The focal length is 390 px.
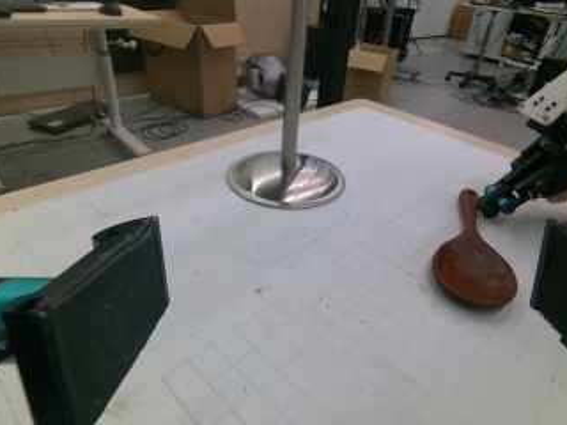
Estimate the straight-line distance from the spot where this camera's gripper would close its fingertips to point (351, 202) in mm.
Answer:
349

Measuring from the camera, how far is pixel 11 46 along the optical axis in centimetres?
188.0

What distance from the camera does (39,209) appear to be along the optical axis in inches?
16.06

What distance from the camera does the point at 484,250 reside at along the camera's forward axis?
358mm

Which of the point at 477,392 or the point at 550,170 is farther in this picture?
the point at 550,170

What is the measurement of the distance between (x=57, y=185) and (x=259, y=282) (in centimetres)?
27.5

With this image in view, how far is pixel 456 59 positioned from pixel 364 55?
99.50 inches

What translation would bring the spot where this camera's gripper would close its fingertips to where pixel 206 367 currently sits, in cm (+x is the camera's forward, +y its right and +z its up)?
(15.1, -6.9, -9.7)

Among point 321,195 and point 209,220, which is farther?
point 321,195

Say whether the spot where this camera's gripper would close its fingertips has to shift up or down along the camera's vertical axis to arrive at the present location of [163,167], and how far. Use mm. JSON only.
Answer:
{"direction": "up", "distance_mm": 65}

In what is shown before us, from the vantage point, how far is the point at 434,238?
0.403m

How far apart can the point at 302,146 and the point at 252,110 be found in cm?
193.6

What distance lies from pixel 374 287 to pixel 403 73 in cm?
374.7

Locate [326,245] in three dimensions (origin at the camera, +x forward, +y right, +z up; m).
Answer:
(0.383, 0.044, -0.033)

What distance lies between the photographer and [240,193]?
45.0cm

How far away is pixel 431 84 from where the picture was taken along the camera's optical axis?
3.532 meters

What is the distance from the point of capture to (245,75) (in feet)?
8.742

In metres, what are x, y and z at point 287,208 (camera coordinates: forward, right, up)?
(0.434, 0.006, 0.005)

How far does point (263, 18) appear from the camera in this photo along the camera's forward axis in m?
2.877

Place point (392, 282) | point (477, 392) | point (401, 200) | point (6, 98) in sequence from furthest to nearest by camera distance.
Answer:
point (6, 98)
point (401, 200)
point (392, 282)
point (477, 392)

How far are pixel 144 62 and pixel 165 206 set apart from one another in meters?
2.397

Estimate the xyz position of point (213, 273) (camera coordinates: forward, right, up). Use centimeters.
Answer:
(34.1, -6.0, -5.3)

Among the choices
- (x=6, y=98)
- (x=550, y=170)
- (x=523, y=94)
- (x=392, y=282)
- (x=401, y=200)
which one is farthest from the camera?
(x=523, y=94)

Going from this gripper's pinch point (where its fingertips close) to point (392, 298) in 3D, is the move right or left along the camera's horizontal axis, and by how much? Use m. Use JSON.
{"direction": "right", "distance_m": 0.077}

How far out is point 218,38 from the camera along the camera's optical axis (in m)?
2.136

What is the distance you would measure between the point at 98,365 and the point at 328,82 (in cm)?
183.3
